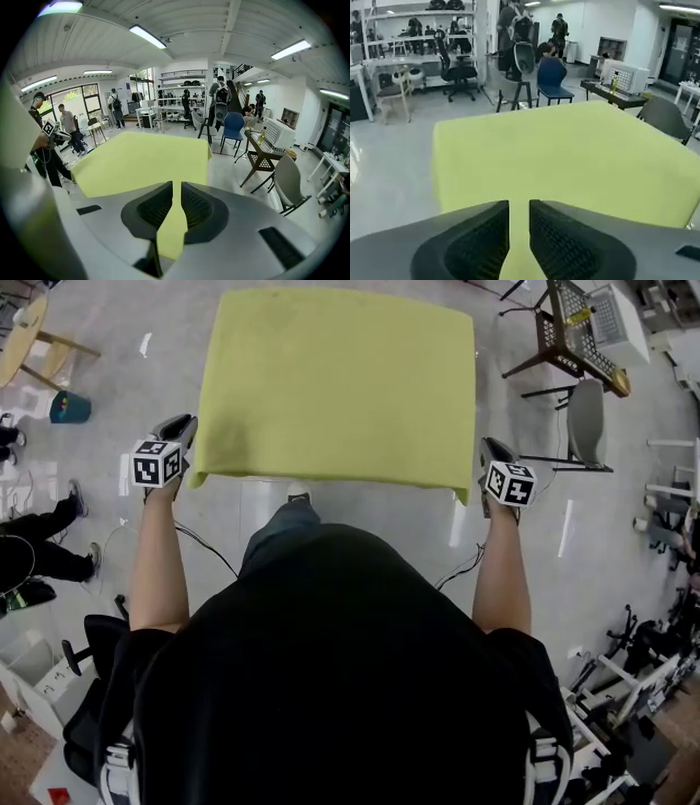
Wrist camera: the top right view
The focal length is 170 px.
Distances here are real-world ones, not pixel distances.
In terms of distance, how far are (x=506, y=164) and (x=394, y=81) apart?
3.825 meters

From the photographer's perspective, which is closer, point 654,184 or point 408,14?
point 654,184

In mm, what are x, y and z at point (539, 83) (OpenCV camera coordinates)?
(219, -864, 2509)

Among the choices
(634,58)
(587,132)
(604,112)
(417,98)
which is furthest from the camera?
(634,58)

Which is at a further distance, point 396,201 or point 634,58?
point 634,58

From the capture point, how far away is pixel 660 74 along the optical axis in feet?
19.895

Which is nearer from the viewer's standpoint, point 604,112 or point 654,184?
point 654,184

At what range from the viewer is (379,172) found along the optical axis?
1.446 metres

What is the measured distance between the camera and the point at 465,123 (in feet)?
2.011

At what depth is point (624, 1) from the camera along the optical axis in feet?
12.923

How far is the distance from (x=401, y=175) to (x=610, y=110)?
1874mm

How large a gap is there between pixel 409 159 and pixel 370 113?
4.408 ft

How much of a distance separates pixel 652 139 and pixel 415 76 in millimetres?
3880

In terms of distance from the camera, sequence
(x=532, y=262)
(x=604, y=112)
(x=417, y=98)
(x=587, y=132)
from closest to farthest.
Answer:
1. (x=532, y=262)
2. (x=587, y=132)
3. (x=604, y=112)
4. (x=417, y=98)

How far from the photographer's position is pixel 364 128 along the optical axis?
1991 millimetres

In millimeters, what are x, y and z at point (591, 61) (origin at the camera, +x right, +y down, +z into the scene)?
(2397, -2760, 5444)

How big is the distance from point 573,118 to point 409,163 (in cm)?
173.5

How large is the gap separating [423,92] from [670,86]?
29.510ft

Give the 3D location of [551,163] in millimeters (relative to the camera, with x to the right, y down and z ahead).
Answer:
(75, 66, 484)

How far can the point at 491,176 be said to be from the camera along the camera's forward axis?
423mm

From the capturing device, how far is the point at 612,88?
67.74 inches

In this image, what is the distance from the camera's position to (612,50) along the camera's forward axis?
194.54 inches

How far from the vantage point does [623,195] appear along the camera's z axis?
0.398 meters
